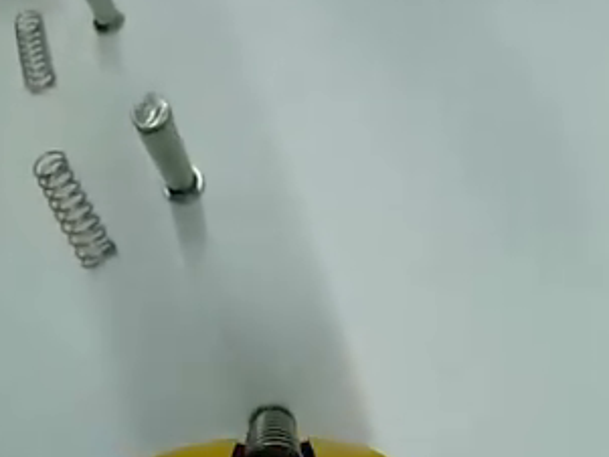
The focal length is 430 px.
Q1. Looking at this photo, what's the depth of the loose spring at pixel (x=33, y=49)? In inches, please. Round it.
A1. It's about 7 in away.

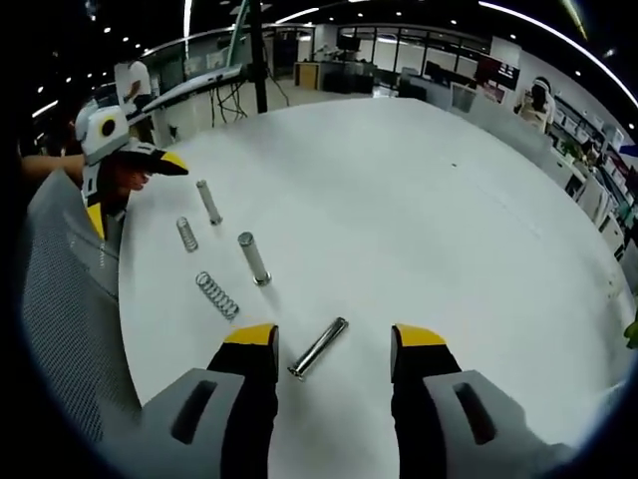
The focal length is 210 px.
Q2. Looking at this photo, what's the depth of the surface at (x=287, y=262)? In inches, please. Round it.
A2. It's about 8 in away.

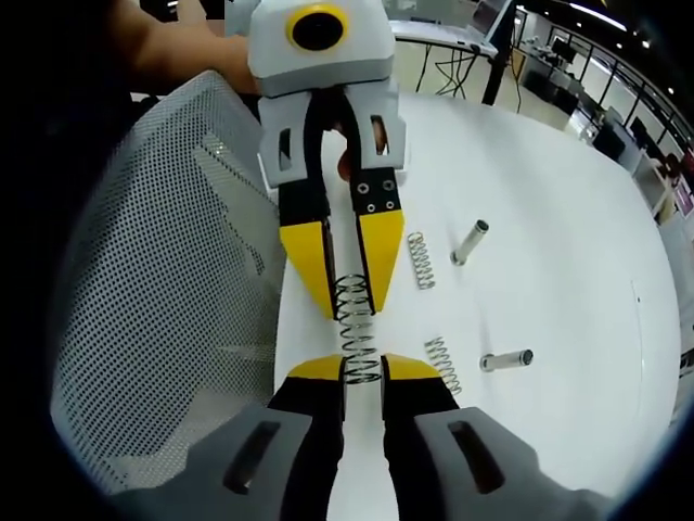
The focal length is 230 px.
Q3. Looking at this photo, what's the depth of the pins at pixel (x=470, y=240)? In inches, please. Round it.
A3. It's about 7 in away.

